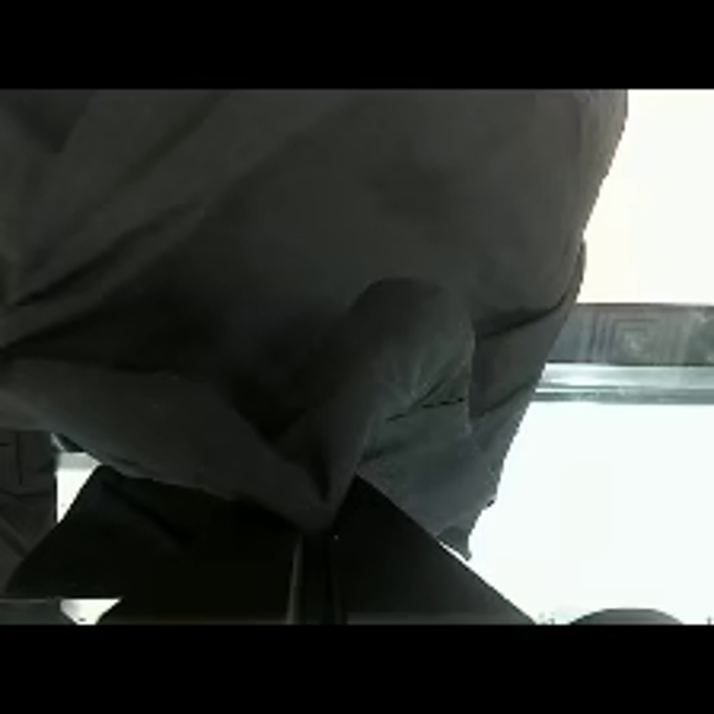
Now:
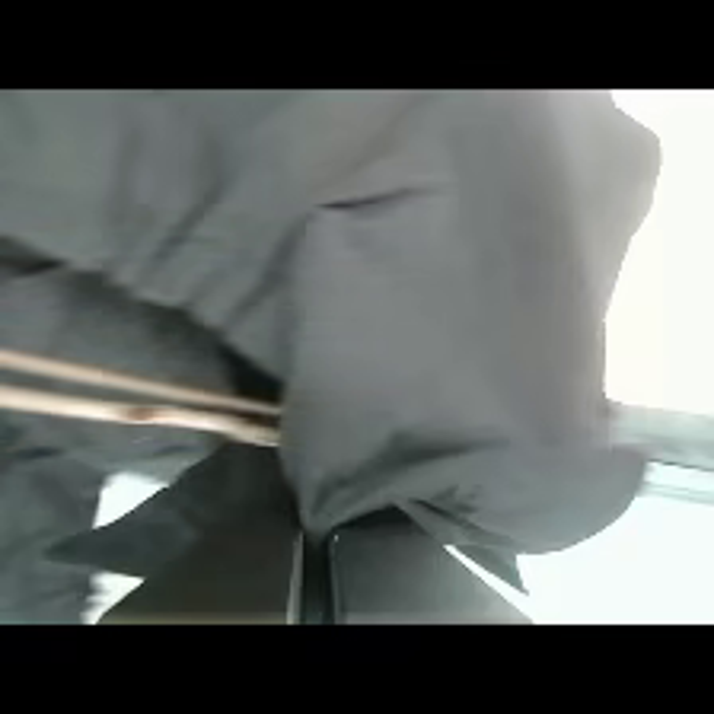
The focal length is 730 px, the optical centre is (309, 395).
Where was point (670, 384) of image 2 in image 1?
[686, 275]
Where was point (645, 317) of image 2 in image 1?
[653, 199]
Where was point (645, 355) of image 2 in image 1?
[655, 245]
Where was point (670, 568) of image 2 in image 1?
[691, 476]
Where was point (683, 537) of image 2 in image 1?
[705, 441]
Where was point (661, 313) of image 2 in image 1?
[672, 193]
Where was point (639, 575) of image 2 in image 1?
[657, 487]
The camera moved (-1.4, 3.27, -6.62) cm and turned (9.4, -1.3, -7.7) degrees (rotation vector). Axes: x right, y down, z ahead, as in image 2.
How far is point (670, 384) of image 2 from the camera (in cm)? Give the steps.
In image 1: (686, 275)
Lens distortion: small
Corrected for the turn = (686, 275) rotated by (-9.4, 1.3, 7.7) degrees = (709, 447)
Parallax in y = 447 - 384 = 63 px
Pixels from centre = 447 - 395 = 52 px
Depth = (focal length · move down - pixels from centre · move ahead) / parallax = (730 · 3.27 - 52 · (-6.62)) / 63 = (2387.1 - (-344.24)) / 63 = 2731.34 / 63 = 43.4 cm
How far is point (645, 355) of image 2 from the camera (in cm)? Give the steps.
In image 1: (655, 245)
Lens distortion: small
Corrected for the turn = (655, 245) rotated by (-9.4, 1.3, 7.7) degrees = (679, 414)
Parallax in y = 414 - 355 = 59 px
Pixels from centre = 414 - 395 = 19 px
Depth = (focal length · move down - pixels from centre · move ahead) / parallax = (730 · 3.27 - 19 · (-6.62)) / 59 = (2387.1 - (-125.78)) / 59 = 2512.88 / 59 = 42.6 cm
